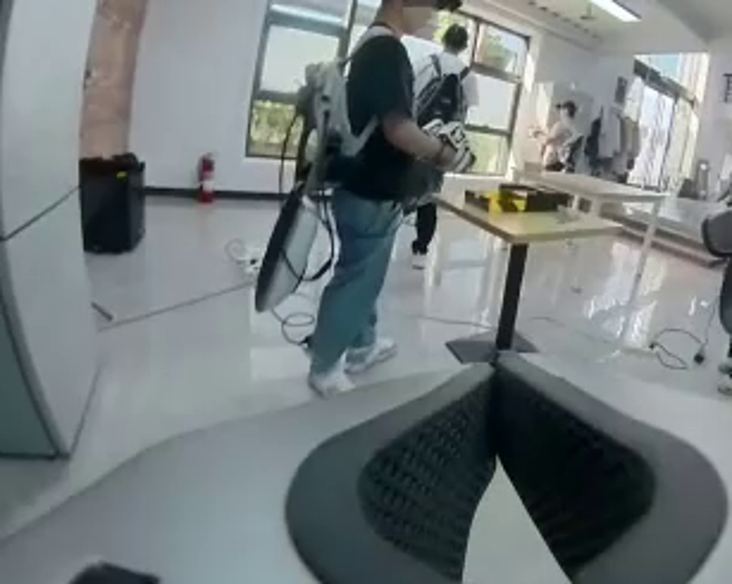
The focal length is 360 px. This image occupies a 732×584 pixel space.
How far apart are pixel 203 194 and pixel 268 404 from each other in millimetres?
2684

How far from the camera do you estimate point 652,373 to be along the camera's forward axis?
1410mm

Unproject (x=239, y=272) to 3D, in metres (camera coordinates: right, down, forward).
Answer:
(-0.762, -0.095, 2.287)

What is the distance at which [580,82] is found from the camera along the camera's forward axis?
12.702 ft

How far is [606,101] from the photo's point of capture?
384.2 cm

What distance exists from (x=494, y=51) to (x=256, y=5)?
294.1 cm

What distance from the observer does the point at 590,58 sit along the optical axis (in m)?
3.704

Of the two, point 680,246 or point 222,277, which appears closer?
point 222,277

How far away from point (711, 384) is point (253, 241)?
9.754 feet

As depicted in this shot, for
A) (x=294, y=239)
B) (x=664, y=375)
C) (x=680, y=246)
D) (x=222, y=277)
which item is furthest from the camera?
(x=680, y=246)

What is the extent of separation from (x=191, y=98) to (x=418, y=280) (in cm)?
275.8

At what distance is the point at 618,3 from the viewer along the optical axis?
6.590 ft

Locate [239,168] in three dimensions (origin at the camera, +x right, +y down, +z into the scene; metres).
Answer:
(-1.323, -1.173, 3.615)

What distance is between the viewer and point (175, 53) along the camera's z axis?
2913 millimetres

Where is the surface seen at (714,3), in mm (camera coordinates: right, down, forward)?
(3245, -2694, 1600)

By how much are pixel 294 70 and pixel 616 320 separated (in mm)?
3820

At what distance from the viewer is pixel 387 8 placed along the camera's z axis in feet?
3.069

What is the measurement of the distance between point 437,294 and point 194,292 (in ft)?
4.453

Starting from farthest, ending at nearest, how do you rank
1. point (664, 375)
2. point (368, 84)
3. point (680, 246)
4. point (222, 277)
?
1. point (680, 246)
2. point (222, 277)
3. point (664, 375)
4. point (368, 84)

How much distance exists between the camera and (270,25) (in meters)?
3.186

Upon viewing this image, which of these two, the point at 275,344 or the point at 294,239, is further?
the point at 275,344

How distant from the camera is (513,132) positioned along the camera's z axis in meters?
4.299

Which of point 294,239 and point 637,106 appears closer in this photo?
point 294,239
